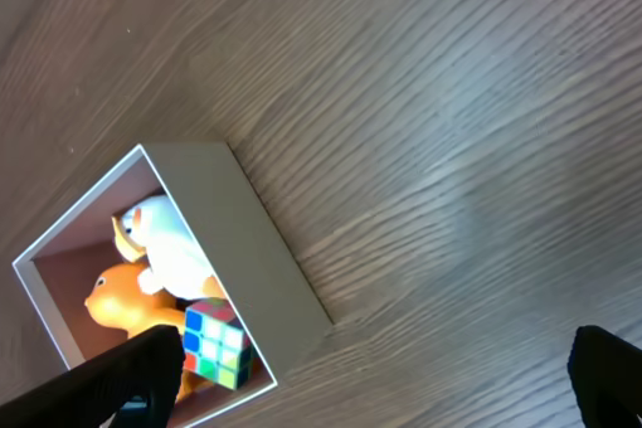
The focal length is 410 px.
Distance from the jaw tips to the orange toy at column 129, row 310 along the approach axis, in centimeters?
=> About 20.9 cm, forward only.
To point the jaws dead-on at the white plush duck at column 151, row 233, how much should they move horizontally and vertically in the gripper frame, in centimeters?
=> Go 17.1 cm to the left and 8.4 cm down.
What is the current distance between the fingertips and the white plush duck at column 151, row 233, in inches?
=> 11.0 in.
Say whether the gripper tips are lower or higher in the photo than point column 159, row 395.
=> In the photo, the gripper tips appear higher than point column 159, row 395.
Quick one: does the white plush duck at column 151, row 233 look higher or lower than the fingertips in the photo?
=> In the photo, the white plush duck at column 151, row 233 appears higher than the fingertips.
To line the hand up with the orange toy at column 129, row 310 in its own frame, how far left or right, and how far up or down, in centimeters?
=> The alignment correction needed for the orange toy at column 129, row 310 in the gripper's own frame is 21.2 cm to the left and 16.4 cm down.
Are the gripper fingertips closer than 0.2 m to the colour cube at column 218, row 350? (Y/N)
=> N
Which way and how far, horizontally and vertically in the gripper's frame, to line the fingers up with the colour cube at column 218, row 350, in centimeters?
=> The sideways and vertical offset from the gripper's axis to the colour cube at column 218, row 350 is 12.3 cm to the left and 17.4 cm down.
